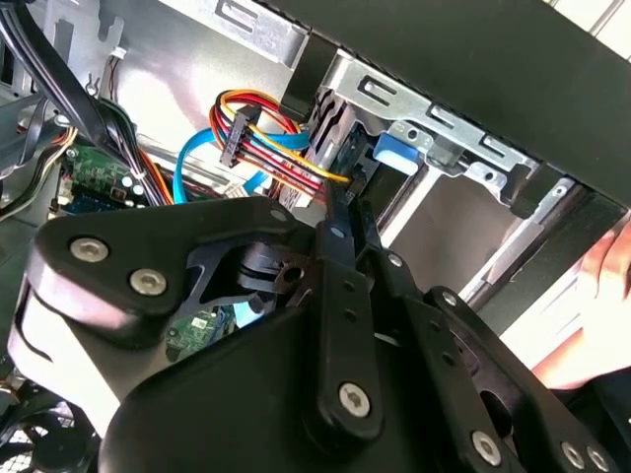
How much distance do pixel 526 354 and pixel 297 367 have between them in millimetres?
452

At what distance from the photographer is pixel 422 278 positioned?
24.1 centimetres

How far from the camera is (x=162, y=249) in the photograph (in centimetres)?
8.0

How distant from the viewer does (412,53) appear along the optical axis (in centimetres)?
11.2

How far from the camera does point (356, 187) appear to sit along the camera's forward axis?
0.511 feet

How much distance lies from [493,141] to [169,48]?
0.230 m

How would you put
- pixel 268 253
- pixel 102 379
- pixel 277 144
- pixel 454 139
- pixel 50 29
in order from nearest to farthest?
pixel 102 379 → pixel 268 253 → pixel 454 139 → pixel 277 144 → pixel 50 29

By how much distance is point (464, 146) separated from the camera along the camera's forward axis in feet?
0.436

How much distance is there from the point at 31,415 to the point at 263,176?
0.957 feet

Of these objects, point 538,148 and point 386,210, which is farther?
point 386,210

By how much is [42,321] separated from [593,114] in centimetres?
15.7

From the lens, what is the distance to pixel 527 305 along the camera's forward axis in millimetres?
164

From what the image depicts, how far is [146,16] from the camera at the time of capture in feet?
0.837

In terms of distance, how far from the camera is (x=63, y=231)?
0.072 meters

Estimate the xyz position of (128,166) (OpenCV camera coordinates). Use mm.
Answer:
(-114, -42, 238)

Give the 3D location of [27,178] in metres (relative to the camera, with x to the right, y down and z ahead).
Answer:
(-0.222, -0.043, 0.298)

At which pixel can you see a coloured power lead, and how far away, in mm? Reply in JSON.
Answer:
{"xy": [267, 148], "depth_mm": 152}
